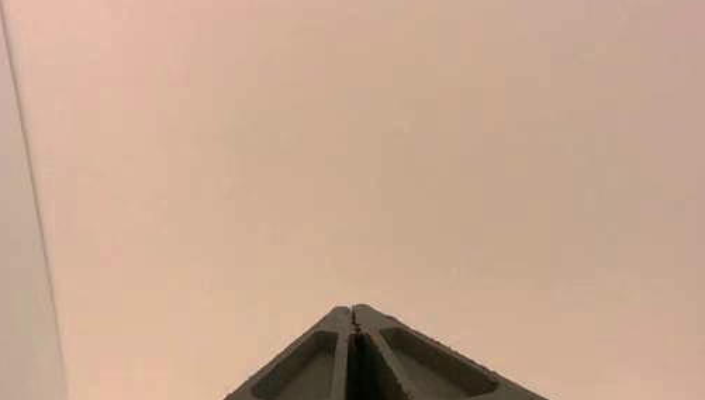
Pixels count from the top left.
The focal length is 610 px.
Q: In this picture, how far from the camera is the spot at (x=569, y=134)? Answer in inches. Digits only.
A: 23.7
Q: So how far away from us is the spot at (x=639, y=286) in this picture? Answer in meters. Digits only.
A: 0.659
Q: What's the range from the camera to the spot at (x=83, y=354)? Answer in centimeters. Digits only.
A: 65.1
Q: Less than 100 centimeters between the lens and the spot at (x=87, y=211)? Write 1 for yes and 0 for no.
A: 1
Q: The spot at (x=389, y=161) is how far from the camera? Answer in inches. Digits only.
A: 23.6
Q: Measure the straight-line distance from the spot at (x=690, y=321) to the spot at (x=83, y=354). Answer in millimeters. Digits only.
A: 666
